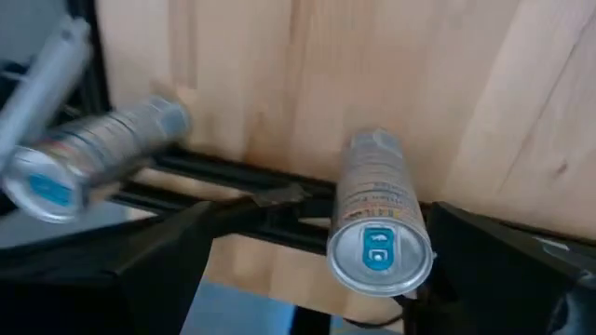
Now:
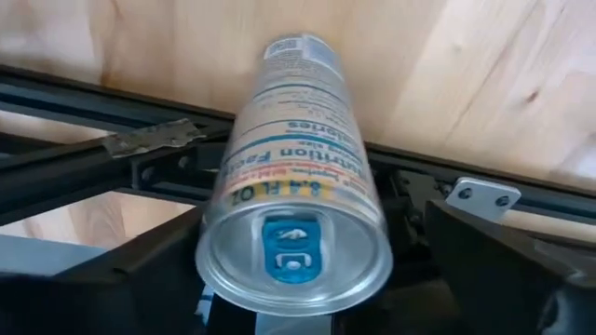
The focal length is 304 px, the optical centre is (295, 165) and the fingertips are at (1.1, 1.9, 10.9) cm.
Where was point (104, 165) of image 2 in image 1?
[253, 211]
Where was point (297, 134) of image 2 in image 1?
[380, 189]
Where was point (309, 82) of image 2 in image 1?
[382, 161]
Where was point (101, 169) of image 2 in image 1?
[250, 214]
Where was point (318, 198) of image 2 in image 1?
[393, 217]
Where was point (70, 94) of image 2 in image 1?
[225, 168]
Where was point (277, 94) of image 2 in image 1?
[365, 168]
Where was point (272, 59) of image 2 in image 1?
[358, 147]
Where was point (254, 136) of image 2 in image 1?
[356, 191]
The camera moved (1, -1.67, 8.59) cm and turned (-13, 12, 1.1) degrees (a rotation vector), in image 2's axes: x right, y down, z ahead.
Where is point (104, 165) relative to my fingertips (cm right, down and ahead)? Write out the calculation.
Same point in image 1: (253, 211)
Lens distortion: small
Without the rotation = (253, 211) rotated by (13, -12, -1.1) degrees = (186, 143)
Shift in x = 186 - 104 = 82 px
Pixels from centre = 186 - 295 = -109 px
Depth = (focal length * move right - pixels from centre * move ahead) / shift = (304 * 1 - (-109) * 8.59) / 82 = (304 - (-936.31)) / 82 = 1240.31 / 82 = 15.1 cm
Right of the camera = (x - centre x) * depth / focal length = (104 - 295) * 15.1 / 304 = -9.5 cm
Down from the camera = (y - centre y) * depth / focal length = (165 - 165) * 15.1 / 304 = 0.0 cm
From the fingertips = (right, down, depth) - fingertips = (-9.5, 0.0, 15.1) - (1.1, 1.9, 10.9) = (-10.6, -1.9, 4.2) cm
Between the fingers? no
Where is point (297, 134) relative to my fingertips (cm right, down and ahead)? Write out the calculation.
Same point in image 1: (380, 189)
Lens distortion: small
Without the rotation = (380, 189) rotated by (13, -12, -1.1) degrees = (314, 119)
Shift in x = 314 - 297 = 17 px
Pixels from centre = 314 - 295 = 19 px
Depth = (focal length * move right - pixels from centre * move ahead) / shift = (304 * 1 - 19 * 8.59) / 17 = (304 - 163.21) / 17 = 140.79 / 17 = 8.3 cm
Right of the camera = (x - centre x) * depth / focal length = (297 - 295) * 8.3 / 304 = 0.1 cm
Down from the camera = (y - centre y) * depth / focal length = (134 - 165) * 8.3 / 304 = -0.8 cm
From the fingertips = (right, down, depth) - fingertips = (0.1, -0.8, 8.3) - (1.1, 1.9, 10.9) = (-1.0, -2.7, -2.6) cm
Between the fingers? no
